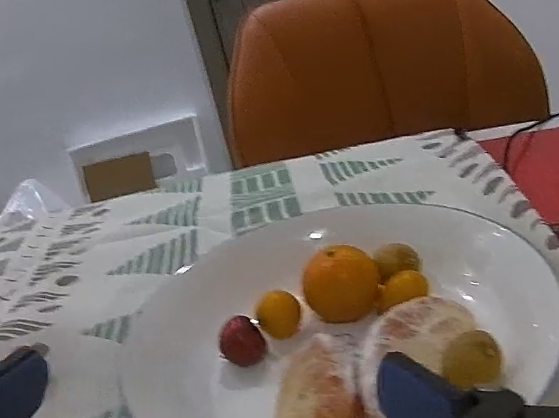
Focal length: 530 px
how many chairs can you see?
Just one.

Planning a pinch grasp on the red fruit at pixel (241, 340): how wide is it?
2.3 centimeters

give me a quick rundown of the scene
A plate of assorted fruit, including cut citrus pieces, sits on a table covered with a patterned cloth. Behind the table there's a chair back and a pale wall, and dark gripper tips show at the bottom edge.

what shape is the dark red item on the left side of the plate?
It's small and roundish, a bit like a ball.

